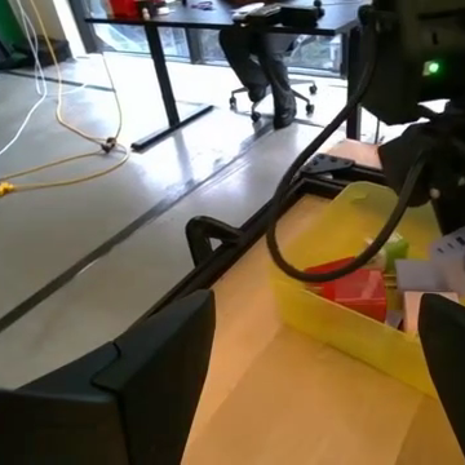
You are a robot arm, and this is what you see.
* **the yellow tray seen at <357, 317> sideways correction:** 5.4 centimeters right
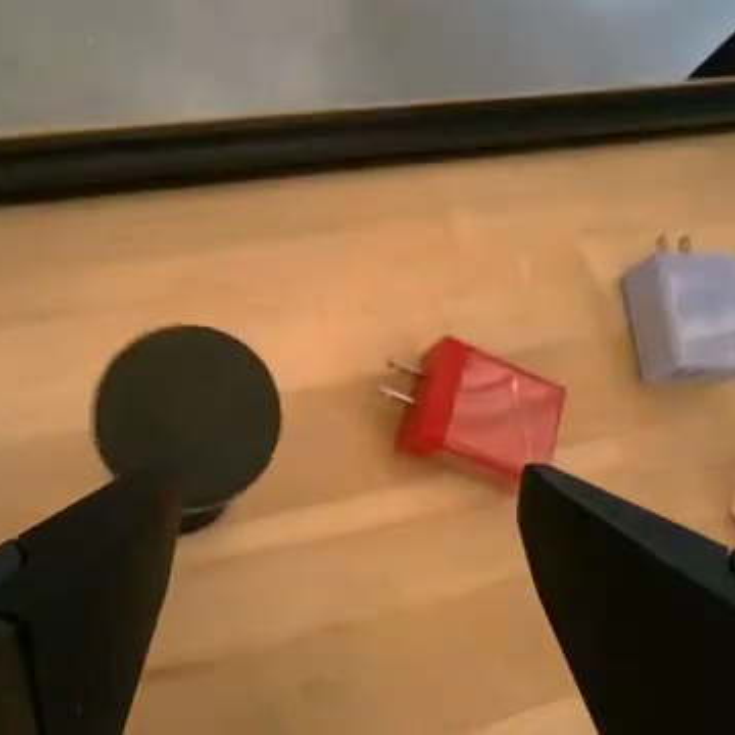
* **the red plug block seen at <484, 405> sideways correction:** 6.6 centimeters right
